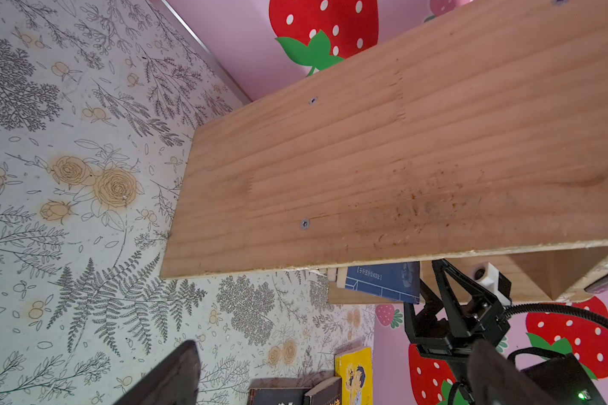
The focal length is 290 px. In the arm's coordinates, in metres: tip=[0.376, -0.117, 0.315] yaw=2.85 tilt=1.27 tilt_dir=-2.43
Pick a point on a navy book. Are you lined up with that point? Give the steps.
Navy book: pixel (387, 280)
Where the gripper would land, going straight down: (11, 347)
Error right in the image ~ 0.211 m
Error up in the image ~ 0.058 m
Image right, in the arm's axes = (cos(yaw), sin(yaw)) = (cos(2.85), sin(2.85)) = (-0.958, 0.287)
Image up, in the arm's axes = (-sin(yaw), cos(yaw)) = (-0.287, -0.958)
Move = error right * image right + error up * image up = 0.211 * (-0.958, 0.287) + 0.058 * (-0.287, -0.958) = (-0.219, 0.005) m
Goal = tip + move = (0.376, -0.117) + (-0.219, 0.005) = (0.157, -0.112) m
Length of the move = sqrt((-0.219)**2 + 0.005**2) = 0.219 m
Lined up (within 0.02 m)? 0.219 >= 0.02, so no
